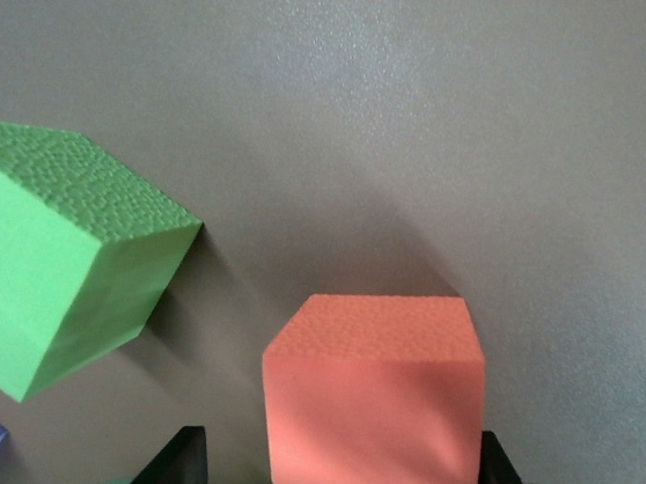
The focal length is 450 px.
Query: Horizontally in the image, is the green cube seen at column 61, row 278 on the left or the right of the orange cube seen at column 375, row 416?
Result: left
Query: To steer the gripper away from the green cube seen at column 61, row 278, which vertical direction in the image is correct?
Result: down
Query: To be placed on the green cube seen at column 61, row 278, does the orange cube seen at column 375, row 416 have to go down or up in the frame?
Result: up
